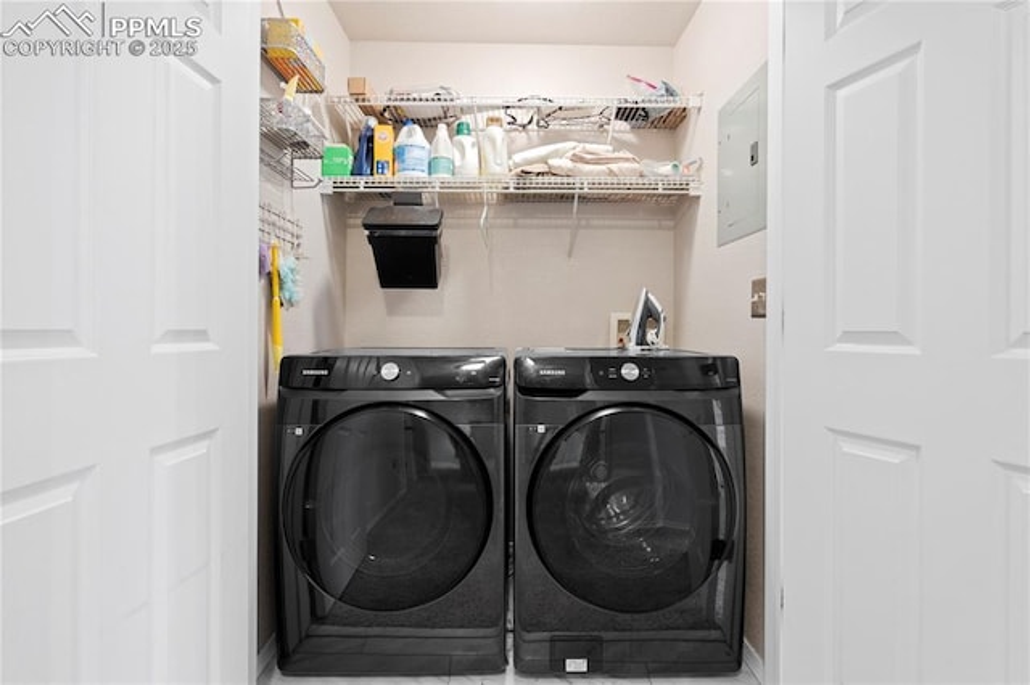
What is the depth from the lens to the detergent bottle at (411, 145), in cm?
216.6
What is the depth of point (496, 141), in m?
2.268
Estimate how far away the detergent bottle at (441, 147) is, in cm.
222.3
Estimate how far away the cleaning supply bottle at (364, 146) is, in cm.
219.7
